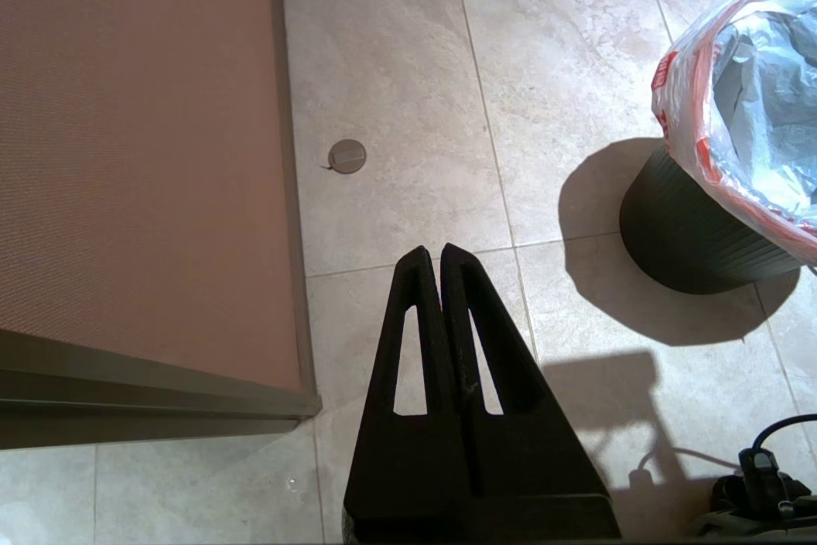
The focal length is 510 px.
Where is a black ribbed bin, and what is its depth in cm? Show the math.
Pixel: (685, 240)
Edges: (628, 189), (743, 286)
Apparent size = sqrt((743 - 628)^2 + (286 - 189)^2) = 150 px
Real size: about 18.1 cm
Distance from the camera = focal length * real size / apparent size = 510 * 18.1 / 150 = 61.5 cm
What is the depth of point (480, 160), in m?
0.767
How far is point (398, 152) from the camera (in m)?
0.781
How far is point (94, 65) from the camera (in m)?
0.262
